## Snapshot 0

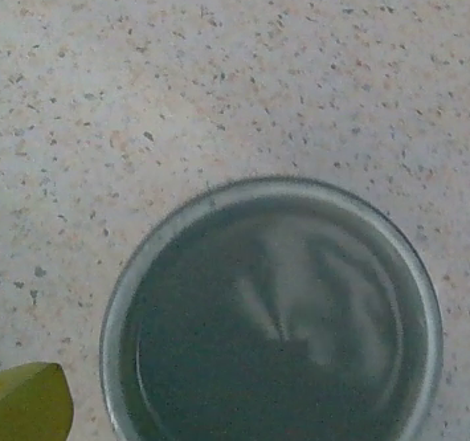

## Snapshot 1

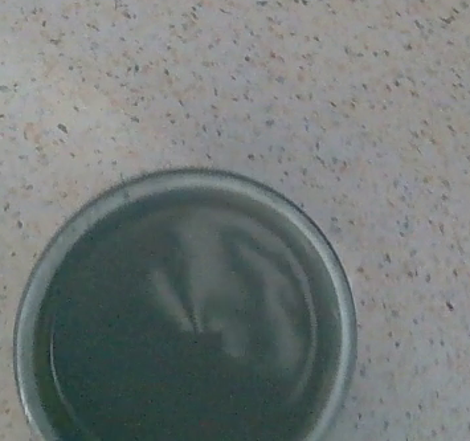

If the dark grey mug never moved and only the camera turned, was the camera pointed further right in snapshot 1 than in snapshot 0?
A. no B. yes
B
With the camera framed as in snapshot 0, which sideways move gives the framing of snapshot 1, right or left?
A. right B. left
A
